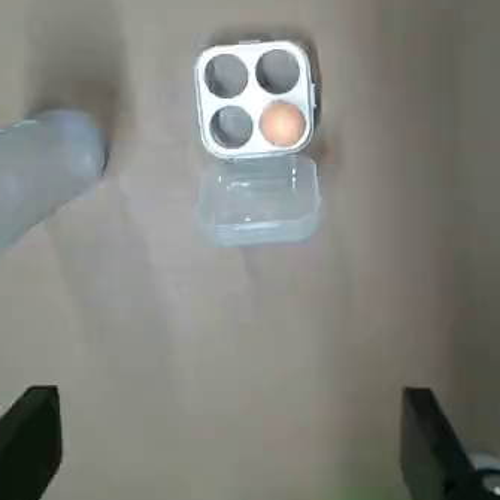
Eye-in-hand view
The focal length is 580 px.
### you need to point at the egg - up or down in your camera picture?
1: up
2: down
1

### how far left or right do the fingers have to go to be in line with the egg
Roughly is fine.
2 cm right.

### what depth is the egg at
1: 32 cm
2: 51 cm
2

